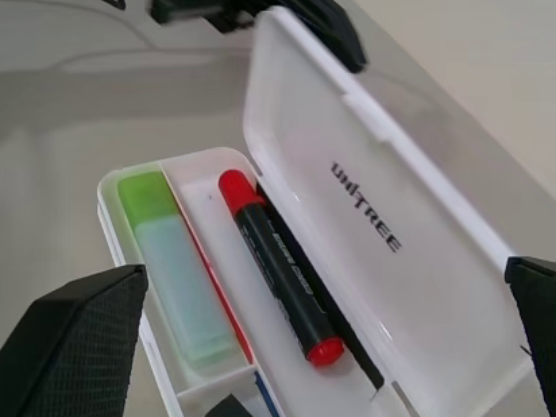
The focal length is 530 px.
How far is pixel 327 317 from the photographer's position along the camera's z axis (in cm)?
24.2

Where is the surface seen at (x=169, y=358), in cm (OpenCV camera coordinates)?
(-4.8, 6.7, 23.5)

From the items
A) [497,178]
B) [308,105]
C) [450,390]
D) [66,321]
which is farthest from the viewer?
[497,178]

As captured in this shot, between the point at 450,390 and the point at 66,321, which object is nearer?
the point at 66,321

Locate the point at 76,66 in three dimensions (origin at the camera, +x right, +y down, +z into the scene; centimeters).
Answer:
(-13.9, -9.8, 37.5)

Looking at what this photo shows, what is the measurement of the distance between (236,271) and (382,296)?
3.13 inches

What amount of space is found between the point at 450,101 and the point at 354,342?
0.248m

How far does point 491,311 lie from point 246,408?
108 mm

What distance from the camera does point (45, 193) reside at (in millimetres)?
294

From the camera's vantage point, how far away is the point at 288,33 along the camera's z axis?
0.246 meters

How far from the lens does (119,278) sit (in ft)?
0.299

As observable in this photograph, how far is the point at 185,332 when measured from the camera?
239 millimetres

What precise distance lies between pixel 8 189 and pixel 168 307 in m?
0.119

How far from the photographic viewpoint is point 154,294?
0.837 feet

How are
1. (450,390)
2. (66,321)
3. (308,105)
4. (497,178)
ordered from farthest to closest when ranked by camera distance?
(497,178), (308,105), (450,390), (66,321)

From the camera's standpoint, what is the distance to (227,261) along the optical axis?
0.277 m

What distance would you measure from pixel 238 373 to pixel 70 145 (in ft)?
0.600

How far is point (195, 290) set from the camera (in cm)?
25.2

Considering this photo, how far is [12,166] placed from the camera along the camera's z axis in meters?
0.305

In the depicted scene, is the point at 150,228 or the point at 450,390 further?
the point at 150,228

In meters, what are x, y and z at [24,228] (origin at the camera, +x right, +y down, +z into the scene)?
(-0.130, 0.011, 0.276)

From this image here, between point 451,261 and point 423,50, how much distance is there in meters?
0.328
